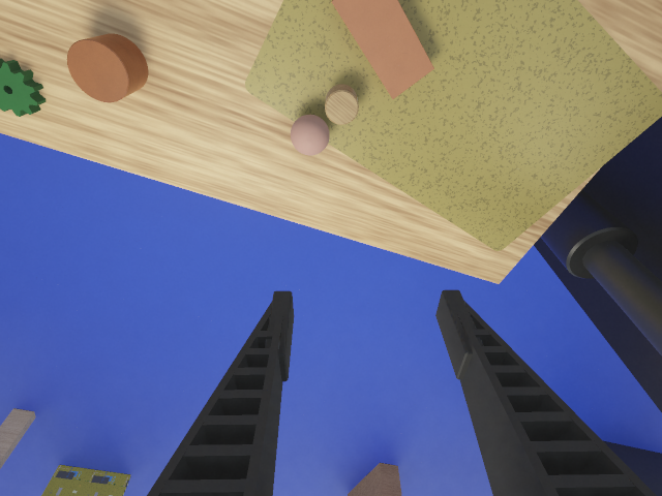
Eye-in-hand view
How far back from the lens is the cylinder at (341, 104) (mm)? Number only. 363
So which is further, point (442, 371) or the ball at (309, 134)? point (442, 371)
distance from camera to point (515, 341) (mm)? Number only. 1622
